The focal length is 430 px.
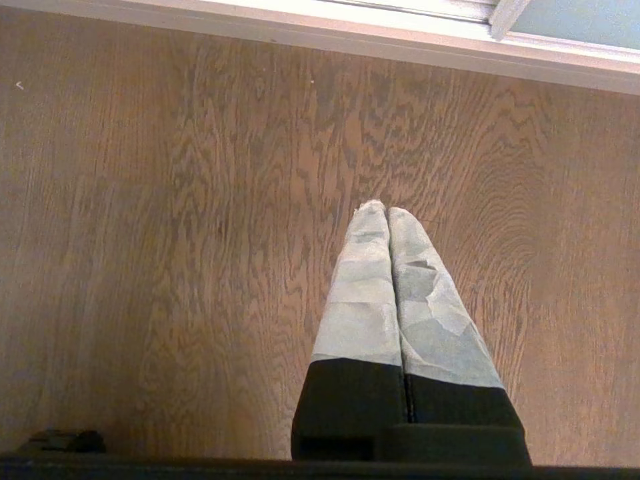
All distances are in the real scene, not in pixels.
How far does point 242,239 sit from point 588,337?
51.1 centimetres

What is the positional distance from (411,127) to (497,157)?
12.9 centimetres

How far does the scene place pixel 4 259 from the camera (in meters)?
0.618

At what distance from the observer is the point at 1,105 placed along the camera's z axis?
2.051ft

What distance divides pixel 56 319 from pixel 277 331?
0.305 m

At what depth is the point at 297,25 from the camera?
1.870ft

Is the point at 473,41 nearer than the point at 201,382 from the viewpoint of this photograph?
Yes

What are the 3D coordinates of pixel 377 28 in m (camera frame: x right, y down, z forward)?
(0.074, -0.271, 0.548)

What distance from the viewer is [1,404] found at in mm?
616

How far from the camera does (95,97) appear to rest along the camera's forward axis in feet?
2.039

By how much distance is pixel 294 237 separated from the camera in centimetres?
60.6

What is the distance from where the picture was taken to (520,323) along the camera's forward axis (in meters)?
0.593

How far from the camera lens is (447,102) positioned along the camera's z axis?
600 mm

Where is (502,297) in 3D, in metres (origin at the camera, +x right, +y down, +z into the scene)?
(0.258, 0.081, 0.594)

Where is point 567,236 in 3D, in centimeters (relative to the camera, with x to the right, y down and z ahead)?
(35.2, -0.5, 59.2)

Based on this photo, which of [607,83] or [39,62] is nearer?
[607,83]

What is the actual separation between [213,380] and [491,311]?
0.400m

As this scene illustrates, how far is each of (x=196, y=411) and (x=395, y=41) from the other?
56.9cm

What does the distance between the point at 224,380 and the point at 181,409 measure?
72 mm

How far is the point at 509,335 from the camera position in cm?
59.3
